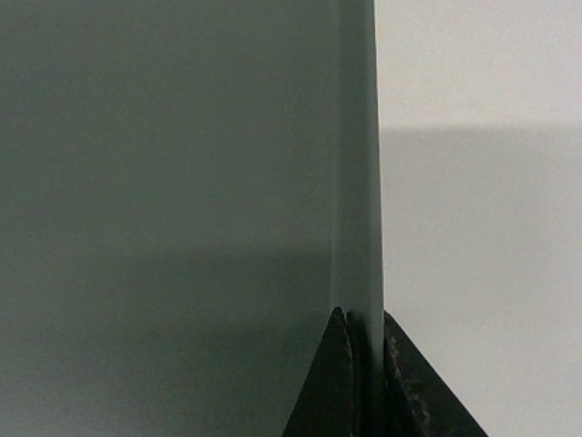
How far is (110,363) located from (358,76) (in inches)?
3.05

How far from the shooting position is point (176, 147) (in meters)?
0.131

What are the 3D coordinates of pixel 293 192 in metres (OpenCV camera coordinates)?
(0.001, -0.006, 0.124)

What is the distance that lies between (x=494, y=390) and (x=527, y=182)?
0.111 m

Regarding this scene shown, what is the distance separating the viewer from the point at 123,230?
12.3cm

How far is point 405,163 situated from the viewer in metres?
0.313

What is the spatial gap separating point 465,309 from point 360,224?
0.592ft

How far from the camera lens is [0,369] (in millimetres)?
112

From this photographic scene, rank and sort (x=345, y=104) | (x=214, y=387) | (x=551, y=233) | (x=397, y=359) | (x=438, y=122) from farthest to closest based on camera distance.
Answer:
(x=438, y=122)
(x=551, y=233)
(x=345, y=104)
(x=214, y=387)
(x=397, y=359)

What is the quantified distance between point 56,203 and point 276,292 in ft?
0.179

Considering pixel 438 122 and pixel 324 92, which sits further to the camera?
pixel 438 122

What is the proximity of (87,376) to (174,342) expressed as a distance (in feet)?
0.057

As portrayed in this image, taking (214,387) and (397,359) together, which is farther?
(214,387)

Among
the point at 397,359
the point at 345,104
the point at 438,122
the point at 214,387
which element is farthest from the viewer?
the point at 438,122

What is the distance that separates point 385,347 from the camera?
88mm

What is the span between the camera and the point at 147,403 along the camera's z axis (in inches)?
4.15

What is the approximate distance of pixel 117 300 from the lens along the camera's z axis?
0.116m

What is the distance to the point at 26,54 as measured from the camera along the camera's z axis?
0.486 feet

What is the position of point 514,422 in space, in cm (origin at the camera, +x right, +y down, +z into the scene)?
(9.5, 8.7, 24.3)

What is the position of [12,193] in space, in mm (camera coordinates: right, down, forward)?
(-63, -6, 130)

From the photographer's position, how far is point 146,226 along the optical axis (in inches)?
4.83

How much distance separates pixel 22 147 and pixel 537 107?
27.7cm

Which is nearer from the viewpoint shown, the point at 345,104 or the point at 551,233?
the point at 345,104
